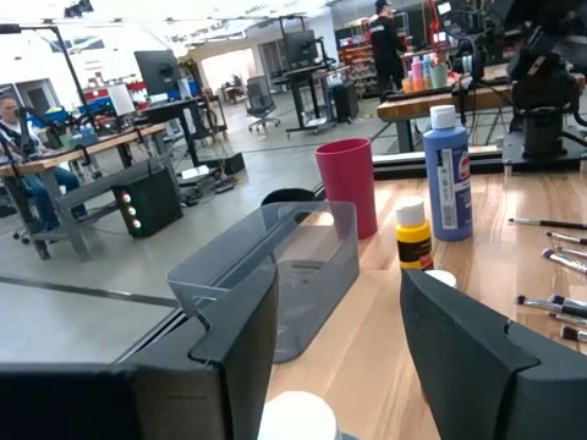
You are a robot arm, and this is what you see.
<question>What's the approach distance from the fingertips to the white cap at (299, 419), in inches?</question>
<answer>0.6 inches</answer>
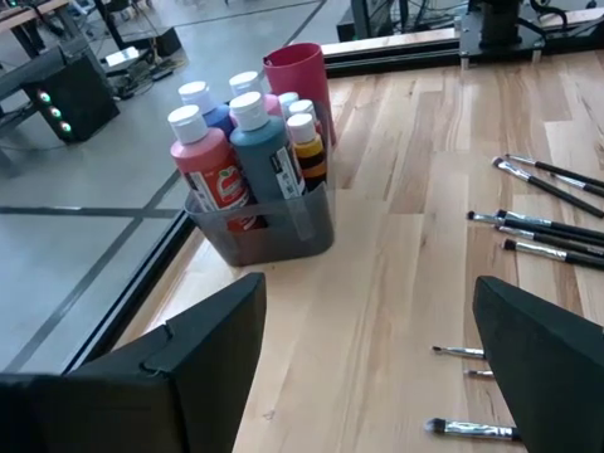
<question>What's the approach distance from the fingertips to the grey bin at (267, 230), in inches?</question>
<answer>10.8 inches</answer>
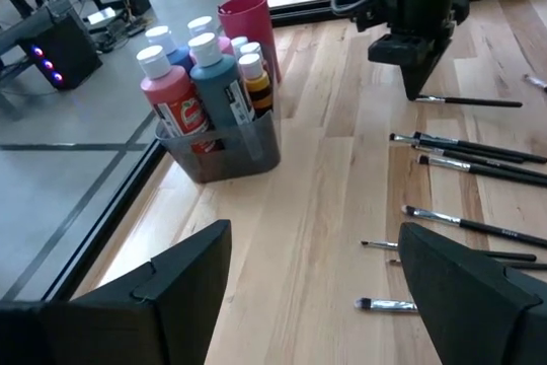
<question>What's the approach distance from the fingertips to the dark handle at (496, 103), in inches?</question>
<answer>12.4 inches</answer>
